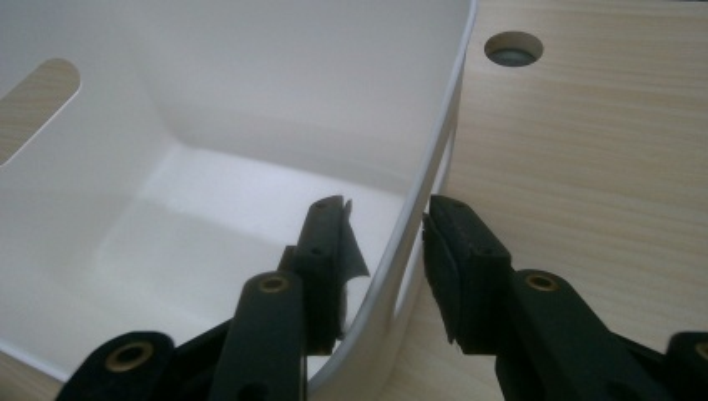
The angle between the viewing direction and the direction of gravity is 31 deg.
